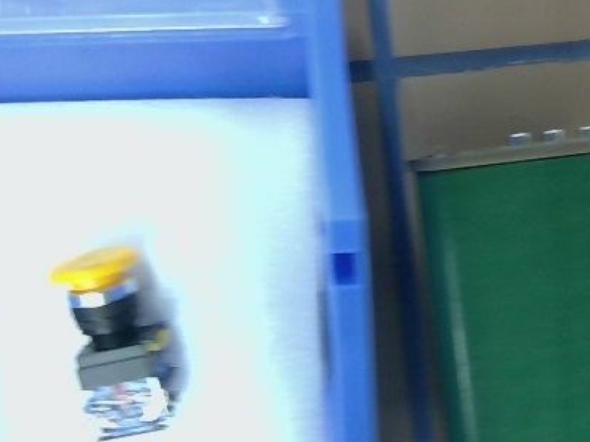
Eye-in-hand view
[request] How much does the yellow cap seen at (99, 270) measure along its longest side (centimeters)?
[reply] About 3.7 cm, I think.
